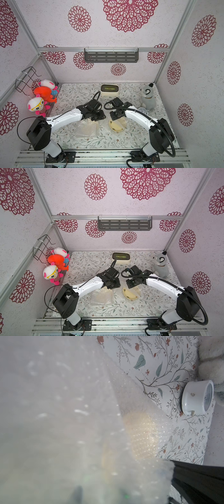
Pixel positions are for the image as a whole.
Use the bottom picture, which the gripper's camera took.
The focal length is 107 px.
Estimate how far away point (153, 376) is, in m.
0.227
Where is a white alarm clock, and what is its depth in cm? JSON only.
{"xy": [197, 398], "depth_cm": 27.1}
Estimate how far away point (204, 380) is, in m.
0.306
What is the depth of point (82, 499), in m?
0.165
